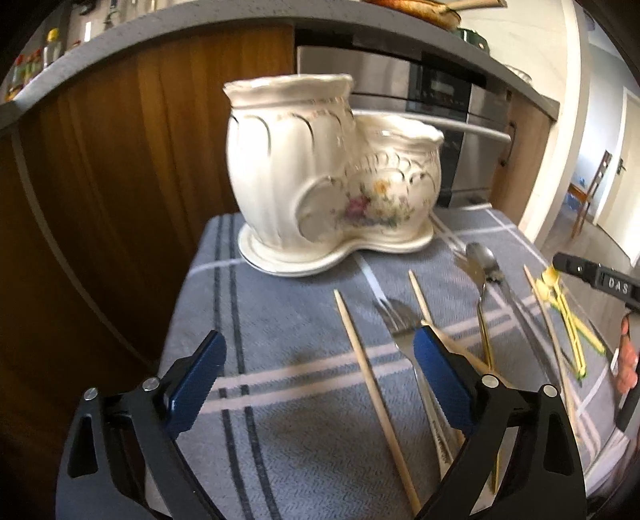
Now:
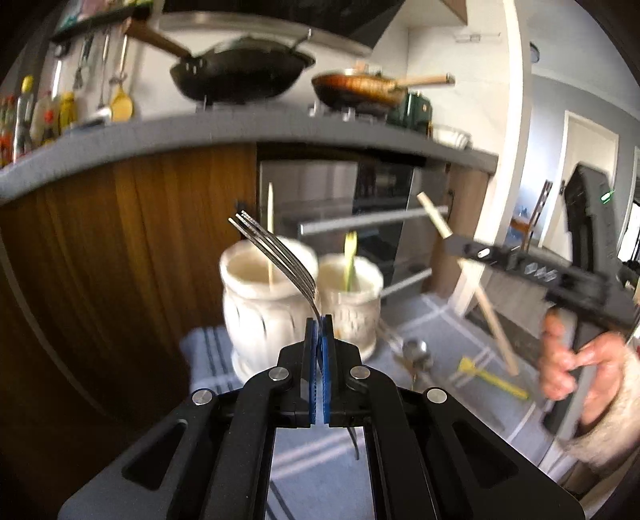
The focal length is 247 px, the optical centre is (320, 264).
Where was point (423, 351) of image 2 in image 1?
[490, 257]
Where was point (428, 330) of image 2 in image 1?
[494, 243]
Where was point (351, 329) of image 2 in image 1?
[401, 181]
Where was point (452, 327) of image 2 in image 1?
[522, 246]
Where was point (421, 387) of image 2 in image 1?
[490, 304]
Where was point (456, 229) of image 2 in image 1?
[517, 169]
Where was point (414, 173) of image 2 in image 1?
[473, 88]
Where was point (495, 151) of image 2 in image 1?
[556, 99]
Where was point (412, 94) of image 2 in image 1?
[467, 30]
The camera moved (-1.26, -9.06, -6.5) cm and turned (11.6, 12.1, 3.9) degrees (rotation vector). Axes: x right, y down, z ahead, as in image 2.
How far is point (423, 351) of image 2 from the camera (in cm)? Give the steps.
Same point in image 1: (490, 257)
Lens distortion: too large to triangulate
Estimated depth: about 30.9 cm
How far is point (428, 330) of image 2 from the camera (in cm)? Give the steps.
Same point in image 1: (494, 243)
Lens distortion: too large to triangulate
Estimated depth: about 36.0 cm
